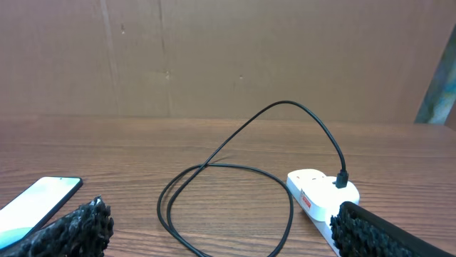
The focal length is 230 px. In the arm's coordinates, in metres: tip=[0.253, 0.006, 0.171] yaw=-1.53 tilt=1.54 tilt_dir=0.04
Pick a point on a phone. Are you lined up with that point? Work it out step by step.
Phone: pixel (30, 210)
Spot straight below the gripper: below the image
Offset right in the image ≈ -0.275 m
Offset up in the image ≈ 0.167 m
Image right, in the arm's axes = (cos(yaw), sin(yaw)) = (cos(-1.53), sin(-1.53)) = (0.041, -0.999)
Image up, in the arm's axes = (-sin(yaw), cos(yaw)) = (0.999, 0.041)
Move = offset right × image right + offset up × image up = -0.275 × (0.041, -0.999) + 0.167 × (0.999, 0.041) = (0.156, 0.282) m
Goal = tip + move = (0.253, 0.006) + (0.156, 0.282) = (0.409, 0.288) m
Length of the move = √(0.156² + 0.282²) = 0.322 m
Lined up (within 0.02 m)? 0.322 ≥ 0.02, so no
